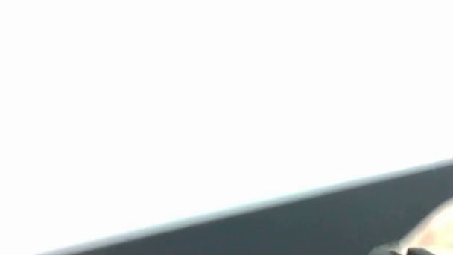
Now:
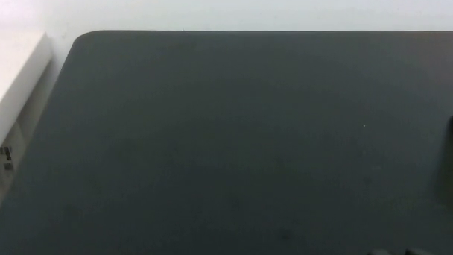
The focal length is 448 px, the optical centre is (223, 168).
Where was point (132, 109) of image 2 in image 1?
out of view
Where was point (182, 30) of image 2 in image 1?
[115, 236]
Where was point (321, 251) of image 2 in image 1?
out of view
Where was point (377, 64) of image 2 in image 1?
[291, 246]
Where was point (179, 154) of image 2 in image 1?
out of view
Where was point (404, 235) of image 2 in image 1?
out of view
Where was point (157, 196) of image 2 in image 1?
out of view
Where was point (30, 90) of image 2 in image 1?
out of view
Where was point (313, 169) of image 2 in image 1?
out of view
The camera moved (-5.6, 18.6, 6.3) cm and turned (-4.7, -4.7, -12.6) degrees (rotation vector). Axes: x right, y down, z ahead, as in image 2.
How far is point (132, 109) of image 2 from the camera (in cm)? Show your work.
Same point in image 1: out of view, so can't triangulate
Estimated depth ≈ 42.3 cm
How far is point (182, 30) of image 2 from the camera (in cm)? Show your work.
Same point in image 1: (115, 236)
Lens distortion: small
With the camera's turn undone = (115, 236) rotated by (4.7, 4.7, 12.6) degrees = (146, 178)
Parallax in y = 178 - 30 = 148 px
Pixels from centre = 178 - 168 = 10 px
Depth = (focal length × move down - pixels from centre × move ahead) / parallax = (448 × 18.6 - 10 × 6.3) / 148 = (8332.8 - 63) / 148 = 8269.8 / 148 = 55.9 cm
